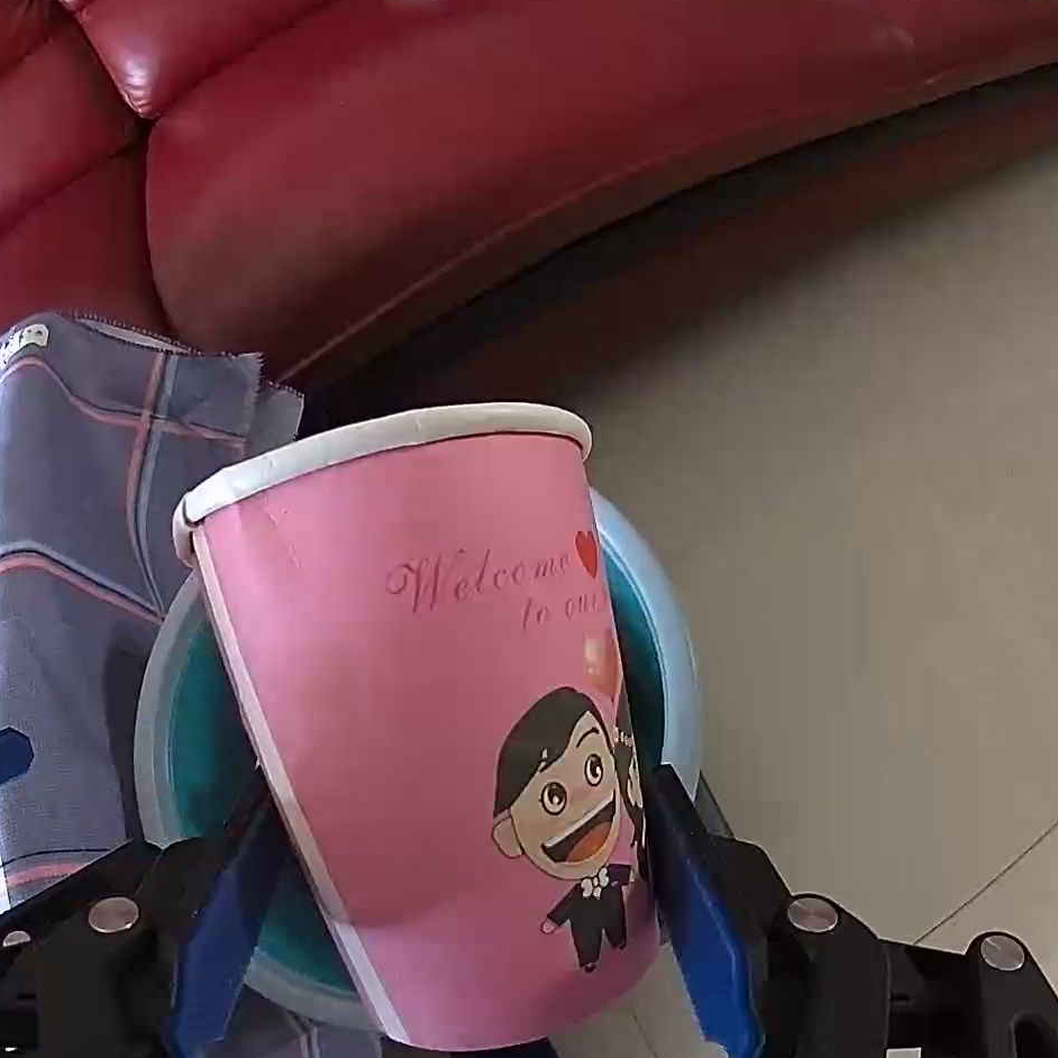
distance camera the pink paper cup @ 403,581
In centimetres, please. ~7.9 centimetres
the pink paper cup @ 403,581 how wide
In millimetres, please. ~50 millimetres
